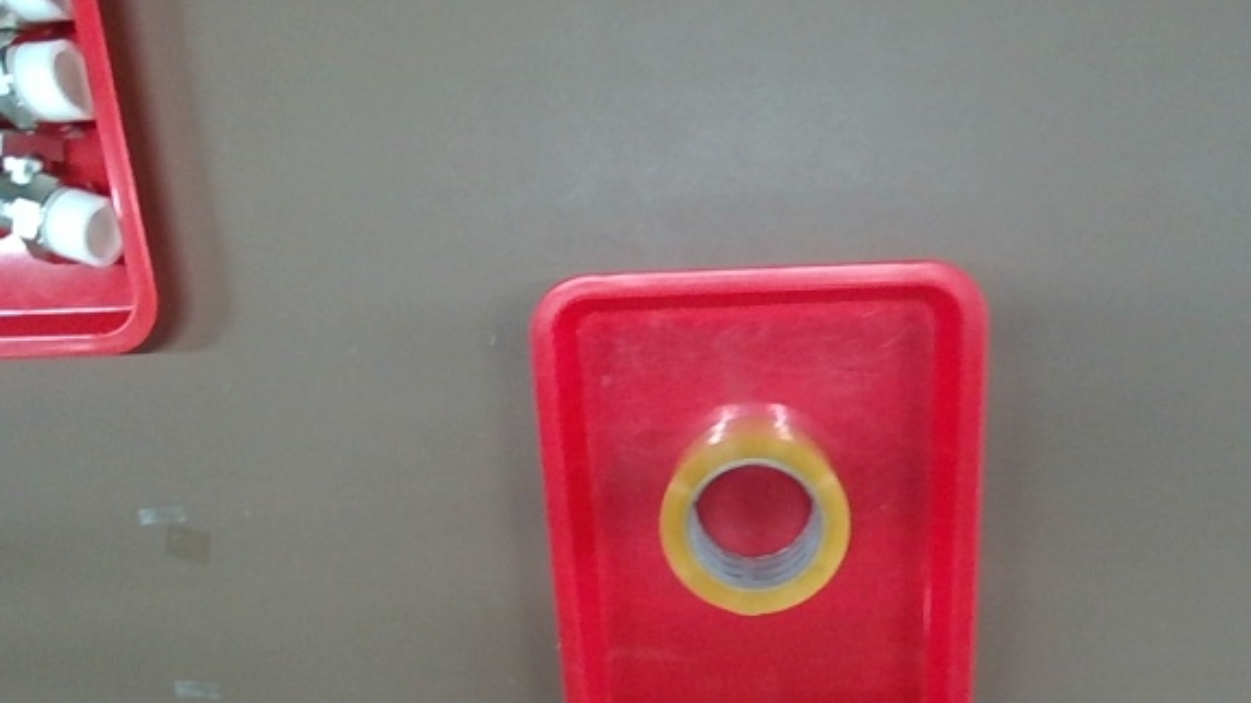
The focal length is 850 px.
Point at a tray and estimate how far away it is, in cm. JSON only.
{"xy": [610, 367], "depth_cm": 52.7}
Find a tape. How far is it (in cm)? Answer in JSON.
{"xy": [756, 509], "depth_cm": 54.8}
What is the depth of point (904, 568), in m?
0.553
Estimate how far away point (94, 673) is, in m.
0.604
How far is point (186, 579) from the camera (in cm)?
58.1
